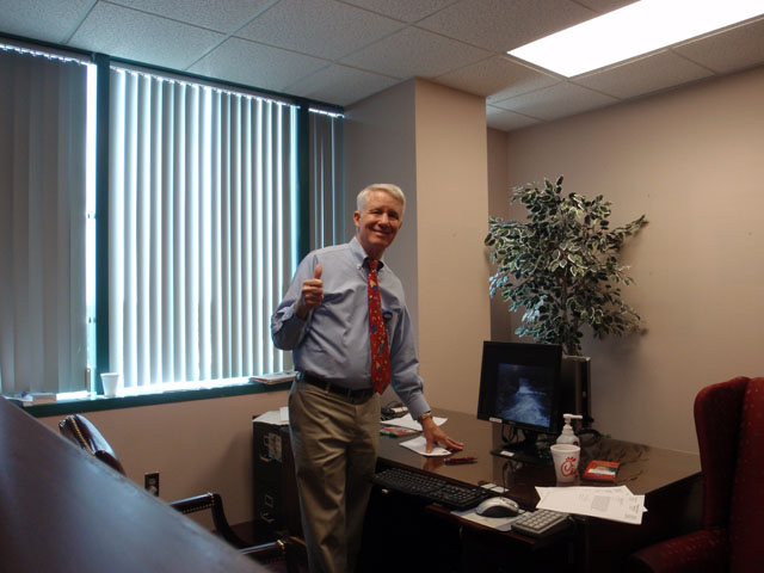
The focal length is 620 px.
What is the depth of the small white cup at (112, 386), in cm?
319.0
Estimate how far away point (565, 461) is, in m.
1.930
